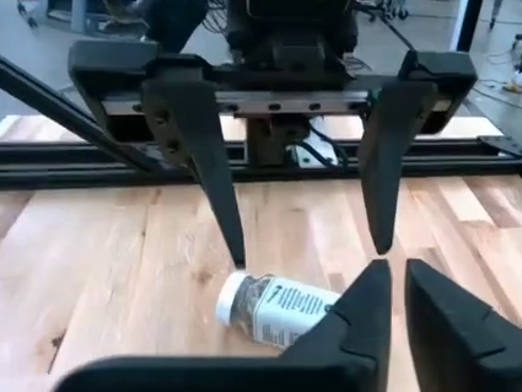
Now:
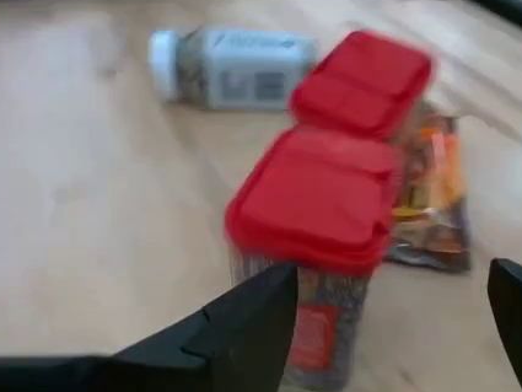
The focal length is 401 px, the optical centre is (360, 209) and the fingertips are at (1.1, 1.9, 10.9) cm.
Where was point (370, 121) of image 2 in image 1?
out of view
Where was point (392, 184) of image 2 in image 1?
out of view
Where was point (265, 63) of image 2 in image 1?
[295, 327]
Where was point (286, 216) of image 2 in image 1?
out of view
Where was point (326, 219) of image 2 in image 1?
out of view
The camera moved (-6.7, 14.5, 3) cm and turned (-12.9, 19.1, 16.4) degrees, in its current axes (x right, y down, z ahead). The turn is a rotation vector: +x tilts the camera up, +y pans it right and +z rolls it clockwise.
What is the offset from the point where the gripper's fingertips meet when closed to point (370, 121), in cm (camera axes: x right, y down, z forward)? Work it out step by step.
In image 1: out of view, so can't triangulate
Depth ≈ 16.2 cm
Right of the camera = (x − centre x) × depth / focal length = (370 − 360) × 16.2 / 401 = 0.4 cm
Down from the camera = (y − centre y) × depth / focal length = (121 − 209) × 16.2 / 401 = -3.6 cm
From the fingertips = (right, down, depth) − fingertips = (0.4, -3.6, 16.2) − (1.1, 1.9, 10.9) = (-0.7, -5.5, 5.3) cm
Would closing now pinch that exact spot? no
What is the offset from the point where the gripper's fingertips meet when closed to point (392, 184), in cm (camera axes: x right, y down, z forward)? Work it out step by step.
In image 1: out of view, so can't triangulate
Depth ≈ 13.6 cm
Right of the camera = (x − centre x) × depth / focal length = (392 − 360) × 13.6 / 401 = 1.1 cm
Down from the camera = (y − centre y) × depth / focal length = (184 − 209) × 13.6 / 401 = -0.8 cm
From the fingertips = (right, down, depth) − fingertips = (1.1, -0.8, 13.6) − (1.1, 1.9, 10.9) = (0.0, -2.7, 2.7) cm
Would closing now pinch that exact spot? no
